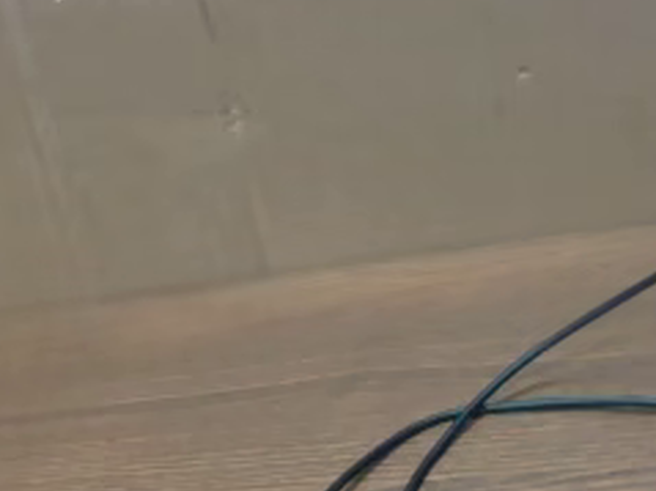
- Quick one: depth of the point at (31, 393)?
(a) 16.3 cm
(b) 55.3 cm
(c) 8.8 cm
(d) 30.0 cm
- (b)
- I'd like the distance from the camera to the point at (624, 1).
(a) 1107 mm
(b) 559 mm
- (b)
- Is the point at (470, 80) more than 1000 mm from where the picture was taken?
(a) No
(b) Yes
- (a)
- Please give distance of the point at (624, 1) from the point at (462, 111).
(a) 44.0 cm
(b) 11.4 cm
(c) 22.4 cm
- (b)
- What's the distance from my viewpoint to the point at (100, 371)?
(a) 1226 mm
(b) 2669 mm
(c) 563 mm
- (c)
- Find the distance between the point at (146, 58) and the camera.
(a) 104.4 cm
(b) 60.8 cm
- (b)
